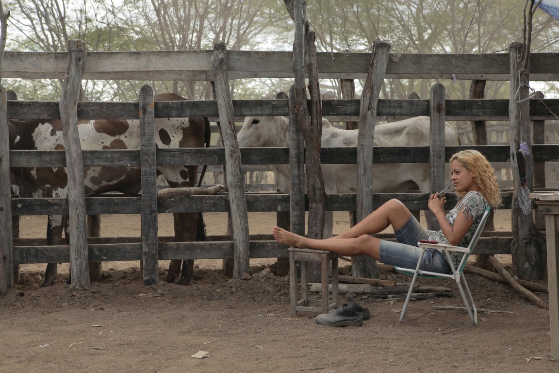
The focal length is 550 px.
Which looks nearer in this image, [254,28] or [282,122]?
[282,122]

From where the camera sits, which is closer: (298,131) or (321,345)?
(321,345)

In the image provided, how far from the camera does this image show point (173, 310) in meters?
5.02

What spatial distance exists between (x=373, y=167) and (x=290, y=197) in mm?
1886

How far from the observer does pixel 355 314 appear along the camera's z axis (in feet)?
14.4

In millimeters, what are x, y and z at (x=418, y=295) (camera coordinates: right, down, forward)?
(1321, 1035, 5219)

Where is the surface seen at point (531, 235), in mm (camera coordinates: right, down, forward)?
(2573, 499, 5617)

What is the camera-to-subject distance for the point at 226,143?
18.1 feet

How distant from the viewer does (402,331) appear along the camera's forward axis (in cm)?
421

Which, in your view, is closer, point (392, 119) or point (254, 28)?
point (392, 119)

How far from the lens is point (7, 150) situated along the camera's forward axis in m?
5.47

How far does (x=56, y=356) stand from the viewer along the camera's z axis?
12.2 feet

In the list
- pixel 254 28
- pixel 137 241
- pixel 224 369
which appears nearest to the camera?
pixel 224 369

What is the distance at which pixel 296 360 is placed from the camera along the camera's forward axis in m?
3.56

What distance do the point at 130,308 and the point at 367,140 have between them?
2817mm

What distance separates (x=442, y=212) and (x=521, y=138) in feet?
6.30

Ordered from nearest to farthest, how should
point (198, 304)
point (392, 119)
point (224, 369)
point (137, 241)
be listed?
point (224, 369)
point (198, 304)
point (137, 241)
point (392, 119)

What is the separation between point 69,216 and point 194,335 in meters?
2.51

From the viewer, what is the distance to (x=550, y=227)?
11.7 ft

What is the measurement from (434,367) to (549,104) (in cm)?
366

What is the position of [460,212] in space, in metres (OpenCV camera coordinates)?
(1.38, 0.20, 4.20)

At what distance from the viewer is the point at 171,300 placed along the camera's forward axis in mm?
5324

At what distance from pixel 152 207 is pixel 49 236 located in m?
1.64
